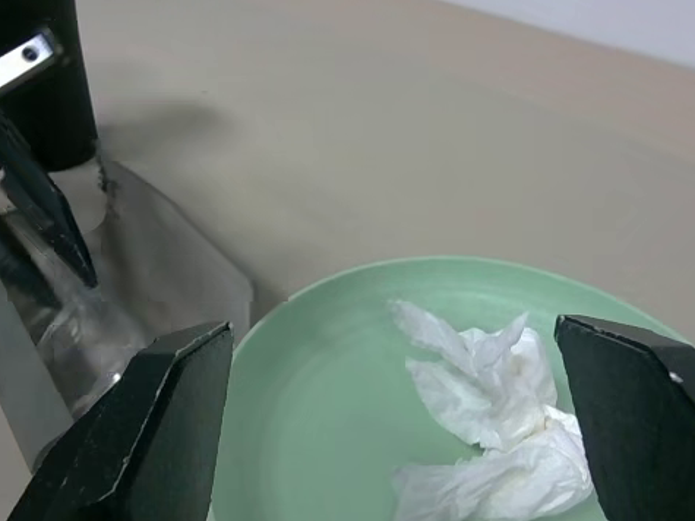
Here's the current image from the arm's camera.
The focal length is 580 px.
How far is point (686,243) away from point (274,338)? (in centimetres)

26.3 centimetres

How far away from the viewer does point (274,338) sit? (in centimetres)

21.2 centimetres.

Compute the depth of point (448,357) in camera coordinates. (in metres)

It's 0.217 metres away.

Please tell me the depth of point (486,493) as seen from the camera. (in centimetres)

About 17.7 centimetres from the camera.

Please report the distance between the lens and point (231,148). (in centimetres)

40.0 centimetres.

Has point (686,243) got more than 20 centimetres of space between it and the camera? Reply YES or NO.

YES

